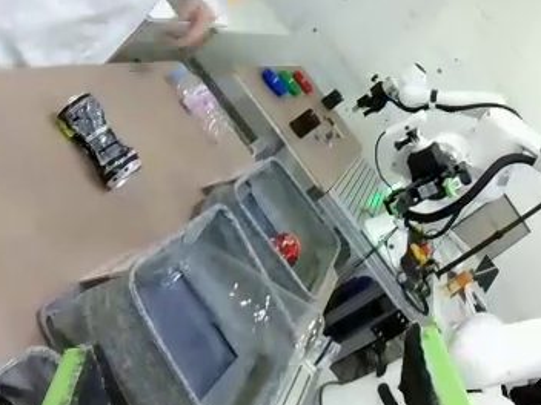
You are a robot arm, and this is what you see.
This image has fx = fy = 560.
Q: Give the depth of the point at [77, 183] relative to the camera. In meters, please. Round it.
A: The camera is 0.67 m from the point at [77, 183].
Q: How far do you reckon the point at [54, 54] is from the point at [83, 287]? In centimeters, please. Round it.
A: My estimate is 43 cm.
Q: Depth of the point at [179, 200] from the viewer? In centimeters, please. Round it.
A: The point at [179, 200] sits about 85 cm away.
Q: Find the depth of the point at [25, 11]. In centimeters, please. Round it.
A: 73 cm.
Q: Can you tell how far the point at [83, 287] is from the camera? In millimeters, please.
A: Approximately 575 mm.
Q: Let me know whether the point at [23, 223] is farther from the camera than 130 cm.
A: No
